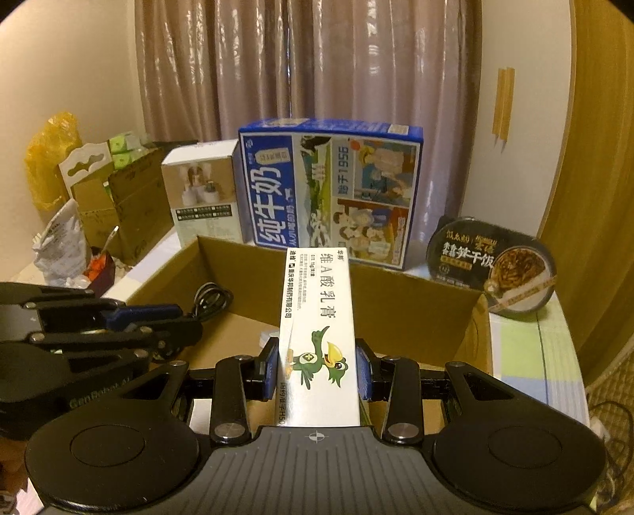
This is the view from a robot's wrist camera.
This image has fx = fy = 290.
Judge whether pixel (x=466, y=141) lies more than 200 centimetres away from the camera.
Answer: No
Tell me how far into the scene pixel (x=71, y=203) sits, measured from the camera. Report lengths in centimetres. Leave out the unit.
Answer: 77.8
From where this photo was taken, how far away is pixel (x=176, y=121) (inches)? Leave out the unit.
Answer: 56.8
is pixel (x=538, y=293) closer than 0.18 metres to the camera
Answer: No
